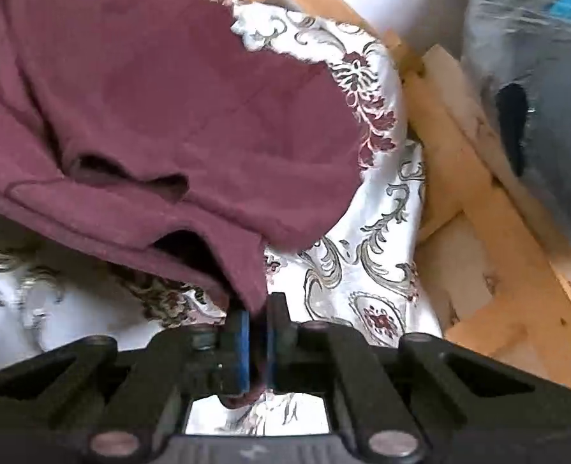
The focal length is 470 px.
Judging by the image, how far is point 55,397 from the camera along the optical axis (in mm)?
65

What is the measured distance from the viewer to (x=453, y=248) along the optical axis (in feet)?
1.76

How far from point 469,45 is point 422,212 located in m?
0.25

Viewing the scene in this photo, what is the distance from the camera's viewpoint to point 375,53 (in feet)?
2.00

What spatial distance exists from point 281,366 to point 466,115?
615 mm

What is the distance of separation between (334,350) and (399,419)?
0.03 m

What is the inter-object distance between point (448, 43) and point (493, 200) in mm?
446

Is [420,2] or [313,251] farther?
[420,2]

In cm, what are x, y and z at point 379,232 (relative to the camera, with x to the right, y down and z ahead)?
(10.3, 0.1, 51.7)

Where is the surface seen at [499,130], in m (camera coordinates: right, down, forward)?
(0.231, -0.105, 0.464)

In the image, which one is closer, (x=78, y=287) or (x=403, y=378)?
(x=403, y=378)

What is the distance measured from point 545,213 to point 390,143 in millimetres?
226

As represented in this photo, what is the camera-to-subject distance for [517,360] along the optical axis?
41.1cm

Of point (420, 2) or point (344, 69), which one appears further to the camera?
point (420, 2)

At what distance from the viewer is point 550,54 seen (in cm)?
41.2

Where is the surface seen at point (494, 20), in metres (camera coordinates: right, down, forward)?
(0.269, -0.262, 0.516)

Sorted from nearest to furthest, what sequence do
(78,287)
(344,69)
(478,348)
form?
(78,287) → (478,348) → (344,69)

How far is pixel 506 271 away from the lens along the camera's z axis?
44.4cm

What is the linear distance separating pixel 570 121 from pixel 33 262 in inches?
17.26

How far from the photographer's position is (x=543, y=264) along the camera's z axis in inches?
16.22

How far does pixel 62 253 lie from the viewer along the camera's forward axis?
268 millimetres

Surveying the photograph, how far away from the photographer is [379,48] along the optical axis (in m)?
0.62

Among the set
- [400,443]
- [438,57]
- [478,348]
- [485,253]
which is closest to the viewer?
[400,443]
